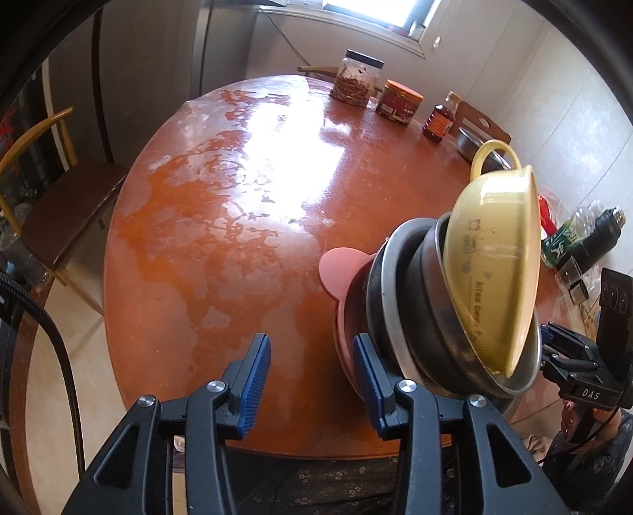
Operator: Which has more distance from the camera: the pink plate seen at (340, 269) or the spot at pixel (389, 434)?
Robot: The pink plate seen at (340, 269)
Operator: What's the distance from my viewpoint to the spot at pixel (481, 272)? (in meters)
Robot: 0.075 meters
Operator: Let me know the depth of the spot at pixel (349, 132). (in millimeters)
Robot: 368 millimeters
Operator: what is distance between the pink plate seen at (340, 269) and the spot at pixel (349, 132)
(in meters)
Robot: 0.330 meters
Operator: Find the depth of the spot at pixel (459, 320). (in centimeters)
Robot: 8.3 centimeters
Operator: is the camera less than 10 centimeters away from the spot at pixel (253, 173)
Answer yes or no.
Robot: No
